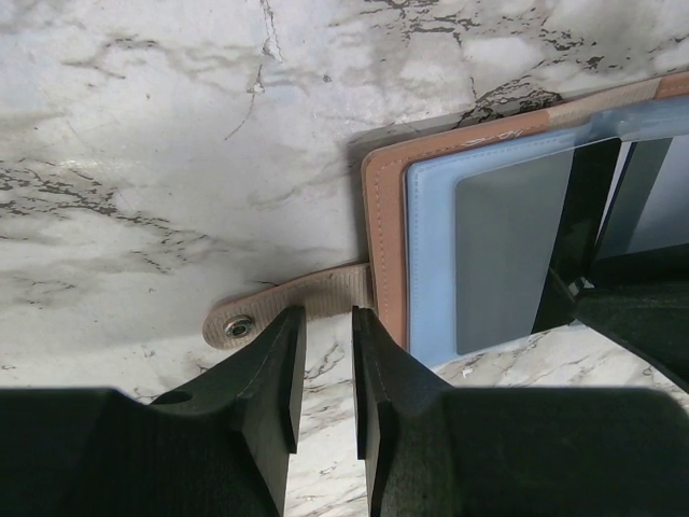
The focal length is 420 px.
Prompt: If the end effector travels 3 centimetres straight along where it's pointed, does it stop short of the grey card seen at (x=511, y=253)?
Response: no

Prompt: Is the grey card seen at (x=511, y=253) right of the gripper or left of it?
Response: right

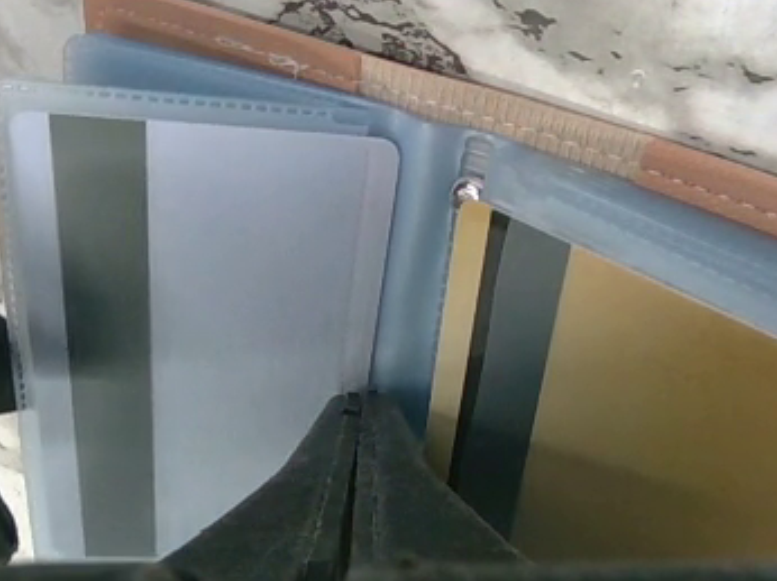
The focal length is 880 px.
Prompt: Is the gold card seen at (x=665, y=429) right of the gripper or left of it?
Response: right

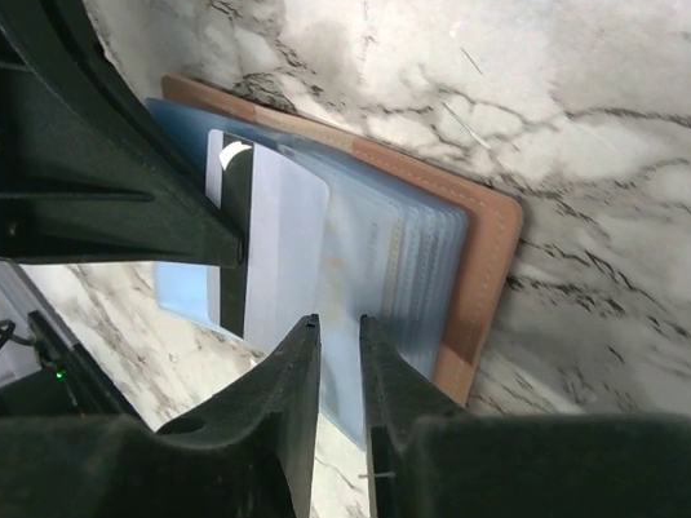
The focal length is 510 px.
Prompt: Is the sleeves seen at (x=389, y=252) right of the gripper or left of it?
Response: right

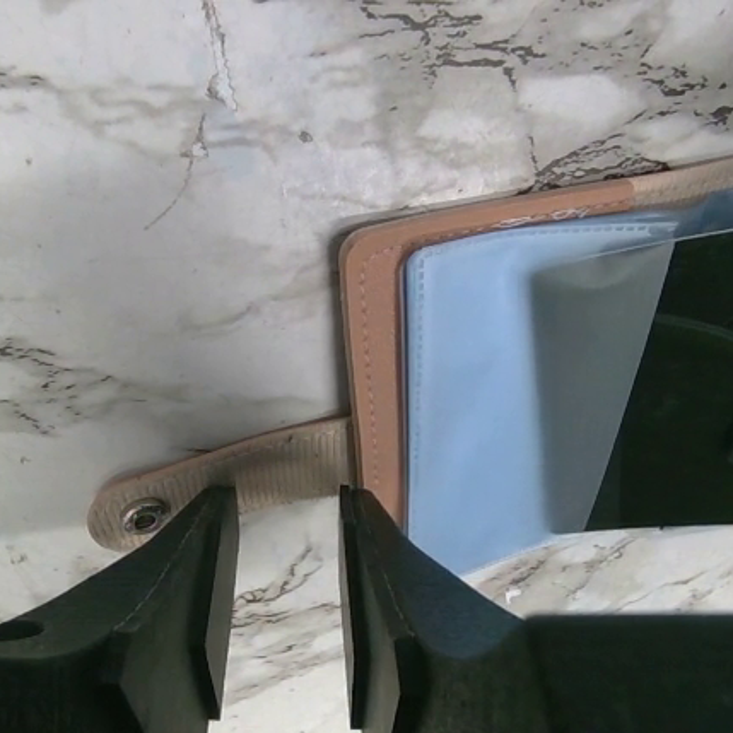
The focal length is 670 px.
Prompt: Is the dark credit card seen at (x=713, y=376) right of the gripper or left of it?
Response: right

